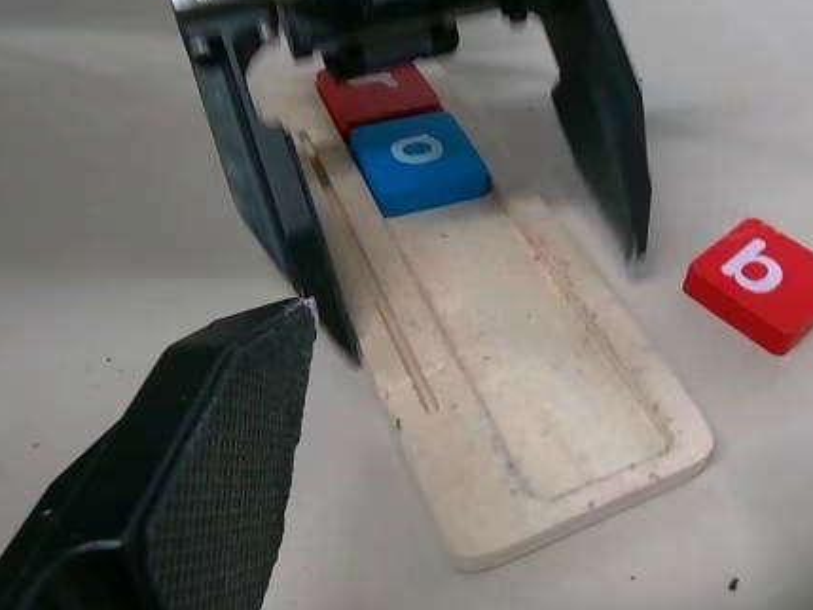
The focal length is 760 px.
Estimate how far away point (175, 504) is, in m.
0.062
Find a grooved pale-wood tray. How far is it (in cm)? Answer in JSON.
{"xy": [537, 410], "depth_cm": 15.9}
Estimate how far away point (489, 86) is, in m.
0.251
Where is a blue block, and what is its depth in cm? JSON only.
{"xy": [419, 161], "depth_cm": 20.3}
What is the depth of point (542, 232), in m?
0.199
